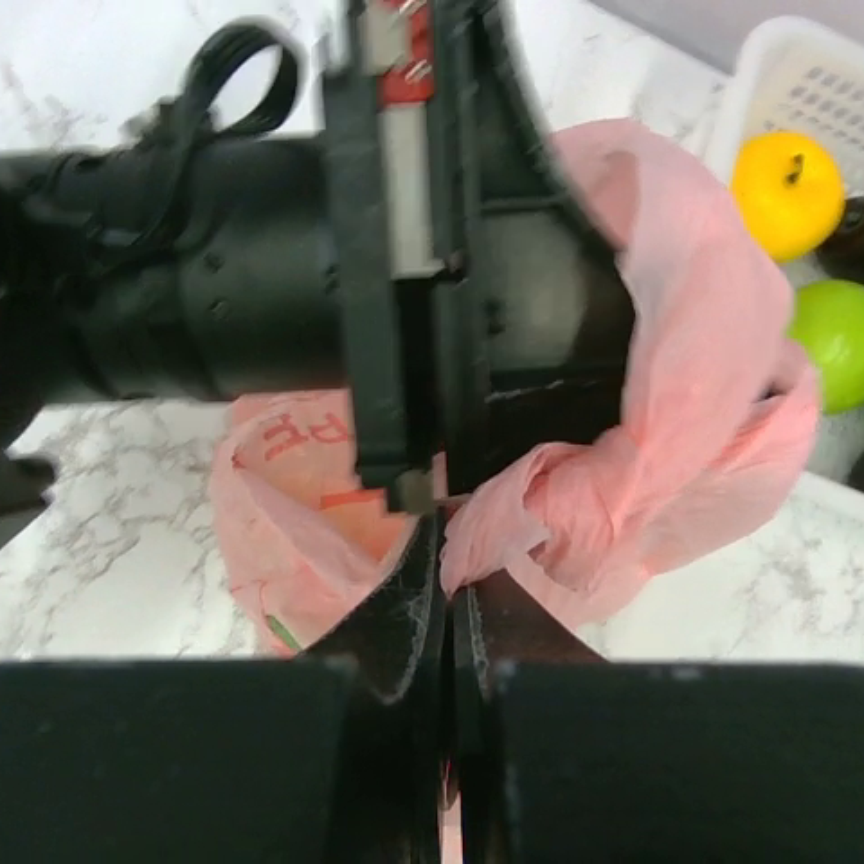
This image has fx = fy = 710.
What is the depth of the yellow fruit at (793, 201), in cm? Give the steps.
True span ≈ 7.4 cm
Endpoints: (767, 133), (812, 249)
Span in pixels = √((812 - 767)² + (249 - 133)²) = 124 px
Depth = focal length · true span / span in pixels = 710 · 7.4 / 124 = 42.4 cm
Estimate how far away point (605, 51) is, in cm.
48.6
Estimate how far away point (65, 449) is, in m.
0.366
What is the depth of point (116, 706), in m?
0.033
